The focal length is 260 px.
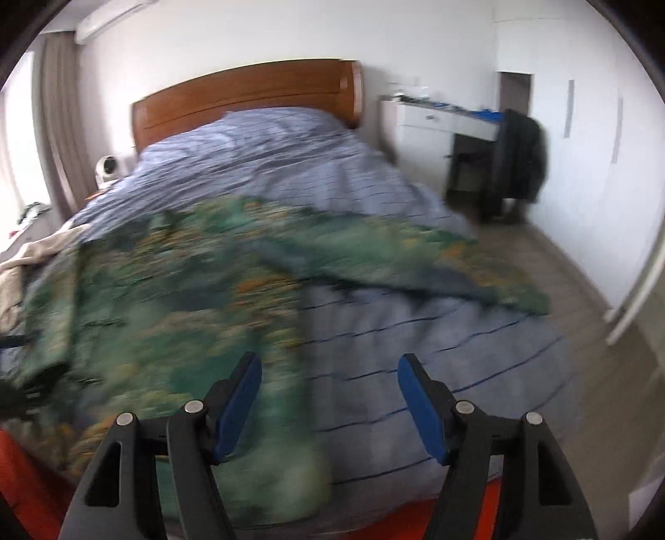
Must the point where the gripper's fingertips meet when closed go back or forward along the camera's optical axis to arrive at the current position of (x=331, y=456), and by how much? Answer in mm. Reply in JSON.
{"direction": "forward", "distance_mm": 37}

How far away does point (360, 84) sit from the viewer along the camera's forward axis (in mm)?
1412

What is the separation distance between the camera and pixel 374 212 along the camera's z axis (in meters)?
0.50

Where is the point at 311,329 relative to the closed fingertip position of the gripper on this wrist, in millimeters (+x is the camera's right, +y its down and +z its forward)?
(-18, 9, 143)

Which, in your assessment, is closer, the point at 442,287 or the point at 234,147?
the point at 442,287

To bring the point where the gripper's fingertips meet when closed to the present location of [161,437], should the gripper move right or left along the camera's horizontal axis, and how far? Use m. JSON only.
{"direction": "left", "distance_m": 0.052}

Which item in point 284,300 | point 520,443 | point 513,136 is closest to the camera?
point 520,443

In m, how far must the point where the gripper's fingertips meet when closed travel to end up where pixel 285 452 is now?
0.09

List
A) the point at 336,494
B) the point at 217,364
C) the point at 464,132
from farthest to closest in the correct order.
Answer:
the point at 464,132, the point at 217,364, the point at 336,494

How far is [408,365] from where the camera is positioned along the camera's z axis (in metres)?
0.10

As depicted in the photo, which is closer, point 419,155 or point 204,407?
point 204,407

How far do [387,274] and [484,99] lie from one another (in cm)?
249.1

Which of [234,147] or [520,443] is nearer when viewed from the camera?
[520,443]

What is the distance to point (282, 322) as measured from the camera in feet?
0.84

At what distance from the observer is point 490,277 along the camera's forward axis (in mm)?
310

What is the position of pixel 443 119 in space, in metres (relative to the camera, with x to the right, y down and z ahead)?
(0.787, -1.134, 1.342)

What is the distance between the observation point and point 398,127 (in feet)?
4.59

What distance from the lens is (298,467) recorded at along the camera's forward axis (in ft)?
0.47

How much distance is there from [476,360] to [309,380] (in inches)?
6.59

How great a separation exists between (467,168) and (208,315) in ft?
7.46

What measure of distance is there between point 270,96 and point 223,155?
732mm

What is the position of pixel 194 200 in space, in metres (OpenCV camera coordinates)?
(-0.380, -0.245, 0.634)

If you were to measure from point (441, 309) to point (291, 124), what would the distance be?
4.754 feet

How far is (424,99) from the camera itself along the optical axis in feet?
5.20

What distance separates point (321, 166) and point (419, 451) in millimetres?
827

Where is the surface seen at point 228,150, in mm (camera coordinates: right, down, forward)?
(-538, -742, 1184)

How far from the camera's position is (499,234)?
1509 millimetres
